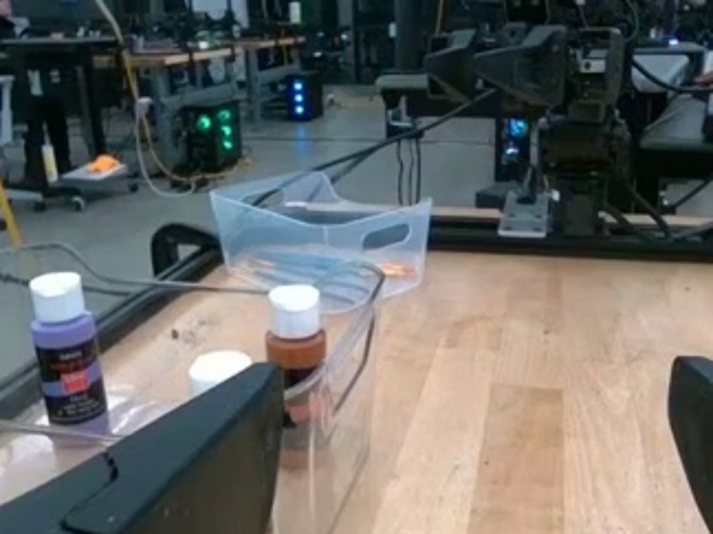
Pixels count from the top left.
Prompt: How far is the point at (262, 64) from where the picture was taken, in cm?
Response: 538.6 centimetres

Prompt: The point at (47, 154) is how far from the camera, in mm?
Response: 4121 millimetres

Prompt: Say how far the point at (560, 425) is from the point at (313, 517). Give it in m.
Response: 0.177 metres

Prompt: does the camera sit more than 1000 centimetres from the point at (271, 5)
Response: Nope

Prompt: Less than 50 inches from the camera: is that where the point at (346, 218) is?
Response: Yep

